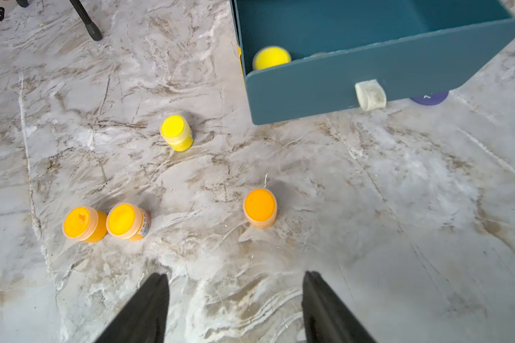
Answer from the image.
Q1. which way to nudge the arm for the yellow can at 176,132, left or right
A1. left

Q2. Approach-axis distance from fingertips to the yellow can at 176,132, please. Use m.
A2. 0.201 meters

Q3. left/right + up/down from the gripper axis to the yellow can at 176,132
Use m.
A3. left 0.072 meters and down 0.028 meters

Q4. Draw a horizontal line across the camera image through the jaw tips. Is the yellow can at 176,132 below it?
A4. no

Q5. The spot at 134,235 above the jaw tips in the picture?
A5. yes

